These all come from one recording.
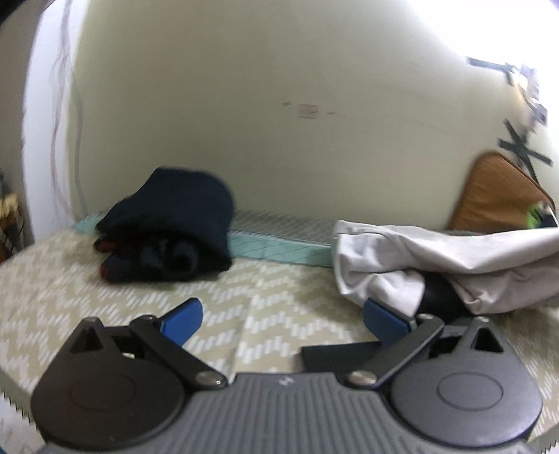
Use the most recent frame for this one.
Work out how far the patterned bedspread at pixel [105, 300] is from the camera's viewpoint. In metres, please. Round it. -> 0.22 meters
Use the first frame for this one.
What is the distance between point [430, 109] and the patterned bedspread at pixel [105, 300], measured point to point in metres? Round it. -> 0.63 meters
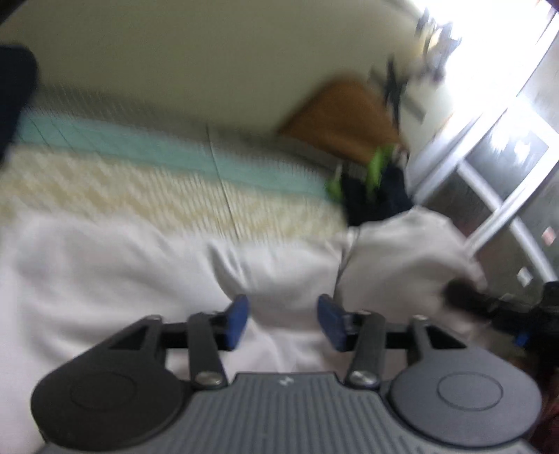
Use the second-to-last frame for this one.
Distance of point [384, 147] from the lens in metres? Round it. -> 0.47 meters
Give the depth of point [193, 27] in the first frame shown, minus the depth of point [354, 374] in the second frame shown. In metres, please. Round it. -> 0.33 meters
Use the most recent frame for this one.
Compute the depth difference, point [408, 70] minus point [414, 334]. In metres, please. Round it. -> 0.33 meters
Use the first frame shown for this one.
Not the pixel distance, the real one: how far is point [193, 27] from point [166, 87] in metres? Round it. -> 0.15 meters
